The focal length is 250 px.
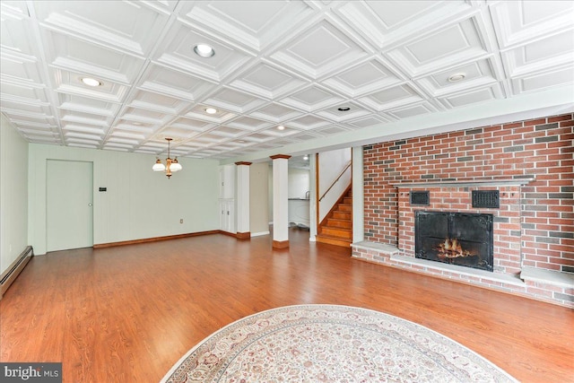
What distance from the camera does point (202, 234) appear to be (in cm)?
791

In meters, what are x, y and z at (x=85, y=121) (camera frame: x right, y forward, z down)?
(-3.14, 3.89, -1.09)

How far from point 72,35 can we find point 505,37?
3.23m

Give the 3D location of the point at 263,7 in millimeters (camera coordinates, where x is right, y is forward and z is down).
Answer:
(-155, 1632, -1203)

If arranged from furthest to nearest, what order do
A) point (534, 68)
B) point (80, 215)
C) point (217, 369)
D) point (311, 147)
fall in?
point (80, 215) → point (311, 147) → point (534, 68) → point (217, 369)

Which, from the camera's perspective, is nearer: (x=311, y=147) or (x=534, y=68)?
(x=534, y=68)

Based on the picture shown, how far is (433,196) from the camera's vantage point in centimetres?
421

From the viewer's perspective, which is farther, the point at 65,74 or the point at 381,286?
the point at 381,286

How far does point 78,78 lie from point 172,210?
17.4 ft

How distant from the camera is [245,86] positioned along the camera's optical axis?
8.96ft

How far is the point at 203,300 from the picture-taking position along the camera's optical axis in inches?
125

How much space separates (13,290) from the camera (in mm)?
3537

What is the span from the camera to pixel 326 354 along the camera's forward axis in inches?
82.0

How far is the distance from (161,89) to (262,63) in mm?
1249

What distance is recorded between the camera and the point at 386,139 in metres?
4.37

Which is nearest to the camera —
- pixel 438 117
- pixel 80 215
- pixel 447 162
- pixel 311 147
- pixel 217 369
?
pixel 217 369

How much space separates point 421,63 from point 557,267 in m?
3.30

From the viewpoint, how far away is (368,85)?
9.15ft

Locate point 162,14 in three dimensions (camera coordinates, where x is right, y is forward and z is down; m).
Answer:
(-0.81, 1.63, -1.16)

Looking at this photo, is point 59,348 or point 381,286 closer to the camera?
point 59,348

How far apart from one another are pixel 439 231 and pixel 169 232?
22.4ft

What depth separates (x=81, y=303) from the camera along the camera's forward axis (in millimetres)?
3090

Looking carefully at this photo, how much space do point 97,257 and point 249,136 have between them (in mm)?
4136
